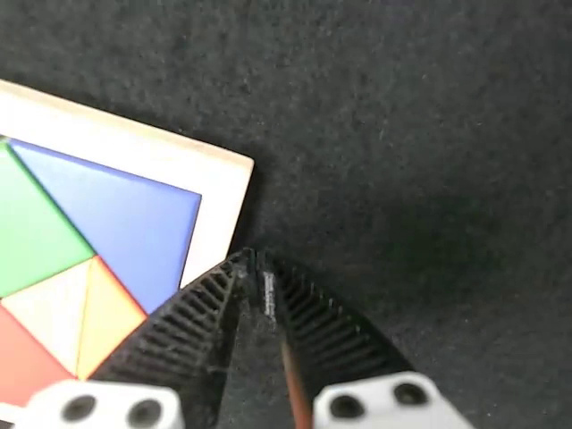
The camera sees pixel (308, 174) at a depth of 11 centimeters.
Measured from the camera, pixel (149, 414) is 7 centimeters away.
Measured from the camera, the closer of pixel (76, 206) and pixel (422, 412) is pixel (422, 412).
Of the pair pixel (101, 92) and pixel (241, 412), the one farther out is pixel (241, 412).
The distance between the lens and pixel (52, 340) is 13 centimeters.
